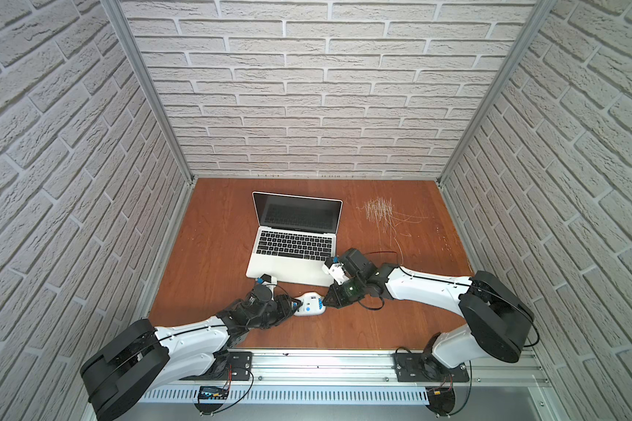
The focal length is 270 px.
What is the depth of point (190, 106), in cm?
99.5
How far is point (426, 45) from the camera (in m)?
0.834
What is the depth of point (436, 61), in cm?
87.0
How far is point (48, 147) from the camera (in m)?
0.562
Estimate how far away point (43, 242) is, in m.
0.561
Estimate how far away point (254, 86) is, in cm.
93.6
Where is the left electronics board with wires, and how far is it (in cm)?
(205, 392), 73.7 cm
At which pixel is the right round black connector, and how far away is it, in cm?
(442, 400), 71.2 cm
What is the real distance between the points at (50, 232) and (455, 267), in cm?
117.7
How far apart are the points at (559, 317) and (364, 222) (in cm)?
61.7
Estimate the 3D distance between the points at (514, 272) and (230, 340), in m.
0.878
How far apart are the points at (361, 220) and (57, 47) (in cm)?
101.7
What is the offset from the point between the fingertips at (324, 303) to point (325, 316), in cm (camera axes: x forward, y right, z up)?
0.7, 0.3, -4.4
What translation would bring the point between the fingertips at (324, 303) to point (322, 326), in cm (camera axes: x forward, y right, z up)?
-0.9, -0.5, -6.9
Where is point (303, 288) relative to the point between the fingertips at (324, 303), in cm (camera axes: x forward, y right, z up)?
6.8, -6.7, 2.7
